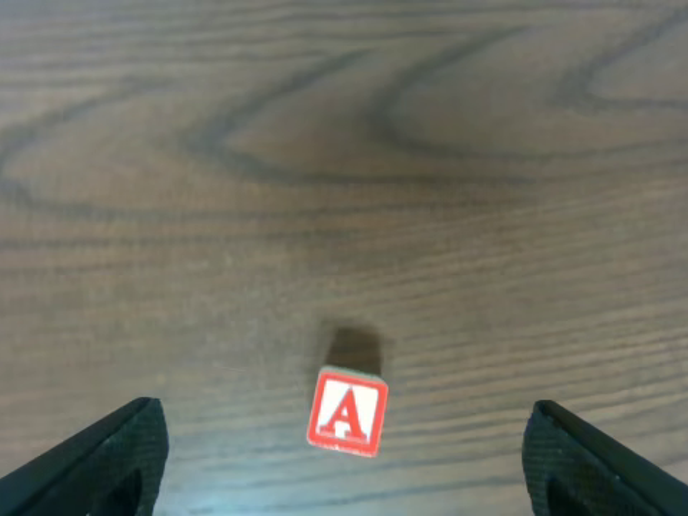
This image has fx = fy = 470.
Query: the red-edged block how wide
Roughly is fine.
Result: 30 millimetres
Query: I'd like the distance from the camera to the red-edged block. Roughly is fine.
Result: 199 millimetres
